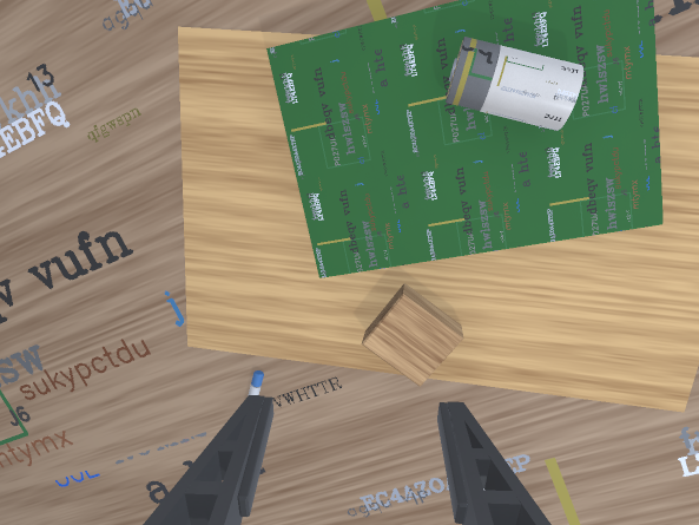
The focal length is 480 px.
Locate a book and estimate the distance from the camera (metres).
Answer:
[465, 164], 0.282 metres

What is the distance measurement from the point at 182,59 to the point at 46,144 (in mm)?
121

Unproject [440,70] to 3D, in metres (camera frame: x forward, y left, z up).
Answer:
(0.270, -0.051, 0.107)

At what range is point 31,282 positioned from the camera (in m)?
0.382

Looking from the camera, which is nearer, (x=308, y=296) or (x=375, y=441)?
(x=308, y=296)

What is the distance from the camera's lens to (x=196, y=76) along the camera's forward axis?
317 mm

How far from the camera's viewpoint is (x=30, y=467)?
1.425 feet

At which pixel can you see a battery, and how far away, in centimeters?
(514,84), 23.6 centimeters

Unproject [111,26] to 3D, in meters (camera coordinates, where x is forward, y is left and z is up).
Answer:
(0.319, 0.155, 0.153)

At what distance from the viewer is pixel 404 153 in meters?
0.285

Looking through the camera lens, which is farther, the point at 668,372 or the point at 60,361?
the point at 60,361

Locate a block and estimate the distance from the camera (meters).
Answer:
(413, 335), 0.316 meters

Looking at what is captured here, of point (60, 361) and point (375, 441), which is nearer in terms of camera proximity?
point (375, 441)

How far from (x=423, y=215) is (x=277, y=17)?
0.500 ft

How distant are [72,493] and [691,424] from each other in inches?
19.83

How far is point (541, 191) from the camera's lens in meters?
0.279

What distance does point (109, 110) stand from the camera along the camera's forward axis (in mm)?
334

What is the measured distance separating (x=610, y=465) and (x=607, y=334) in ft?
0.343

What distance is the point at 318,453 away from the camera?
384 mm

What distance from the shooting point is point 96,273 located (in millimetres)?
371
